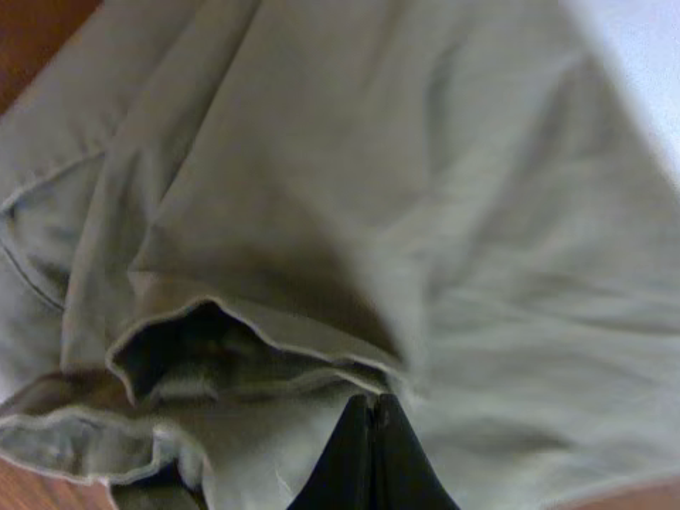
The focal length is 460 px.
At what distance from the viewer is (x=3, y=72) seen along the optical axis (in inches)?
7.77

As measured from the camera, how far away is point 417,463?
64 millimetres

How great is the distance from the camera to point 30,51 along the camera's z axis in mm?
202

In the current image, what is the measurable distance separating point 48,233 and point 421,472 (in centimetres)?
14.7

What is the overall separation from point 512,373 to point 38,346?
0.548 feet

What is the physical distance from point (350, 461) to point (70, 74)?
15.6 centimetres

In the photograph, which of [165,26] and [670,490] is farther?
[670,490]

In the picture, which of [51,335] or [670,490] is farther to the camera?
[670,490]

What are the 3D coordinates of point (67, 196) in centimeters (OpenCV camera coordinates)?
(-8.9, -1.9, 15.7)

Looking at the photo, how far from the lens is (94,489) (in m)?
0.183

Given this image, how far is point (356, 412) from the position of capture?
83 mm

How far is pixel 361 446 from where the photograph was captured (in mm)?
71

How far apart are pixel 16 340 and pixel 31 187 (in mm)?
51

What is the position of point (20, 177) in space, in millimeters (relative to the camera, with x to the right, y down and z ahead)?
(-104, -25, 158)

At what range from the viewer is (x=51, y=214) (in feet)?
0.517

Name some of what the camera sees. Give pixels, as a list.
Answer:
- shorts (391, 186)

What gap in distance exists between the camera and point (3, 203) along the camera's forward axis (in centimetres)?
15.9
